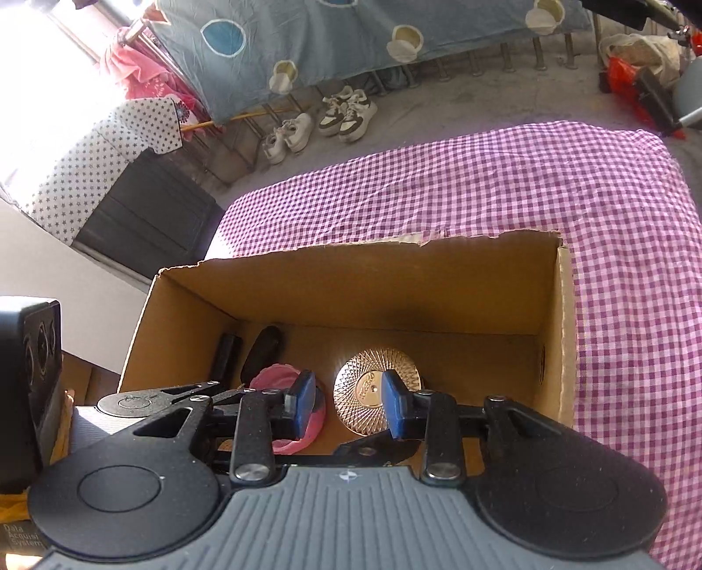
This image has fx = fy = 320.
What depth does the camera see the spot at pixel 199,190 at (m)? 1.141
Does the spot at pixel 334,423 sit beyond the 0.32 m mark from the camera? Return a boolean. false
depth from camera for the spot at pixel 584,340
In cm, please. 17.1
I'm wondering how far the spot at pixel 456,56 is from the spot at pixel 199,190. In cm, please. 115.5
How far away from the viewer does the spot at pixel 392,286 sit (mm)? 177
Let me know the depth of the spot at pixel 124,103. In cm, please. 78.6
